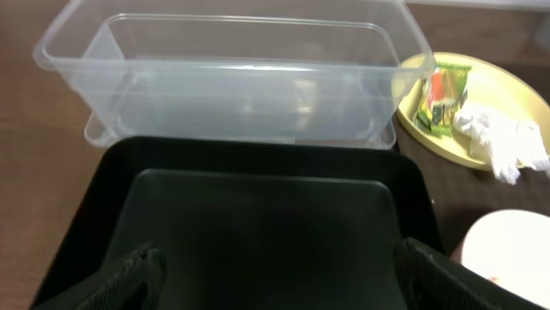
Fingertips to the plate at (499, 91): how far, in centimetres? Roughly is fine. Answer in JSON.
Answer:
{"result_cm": 40}
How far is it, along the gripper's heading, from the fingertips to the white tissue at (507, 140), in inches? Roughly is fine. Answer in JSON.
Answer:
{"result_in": 7}
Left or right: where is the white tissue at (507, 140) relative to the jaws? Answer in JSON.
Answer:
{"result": "right"}
